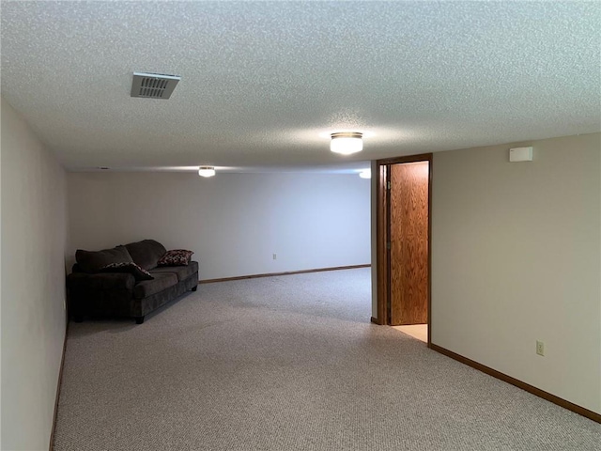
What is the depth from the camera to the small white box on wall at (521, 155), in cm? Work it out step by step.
Opposite edges: (508, 155), (533, 153)
Real size parallel to the image plane: about 18.7 cm
Apparent size = sqrt((533 - 508)^2 + (155 - 153)^2) = 25 px
Focal length: about 440 px
Depth = focal length * real size / apparent size = 440 * 18.7 / 25 = 329.1 cm
